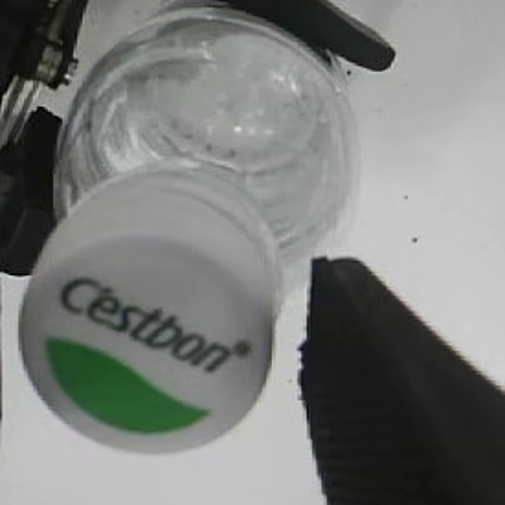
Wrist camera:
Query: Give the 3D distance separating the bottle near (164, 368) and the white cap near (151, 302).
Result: 0.009m.
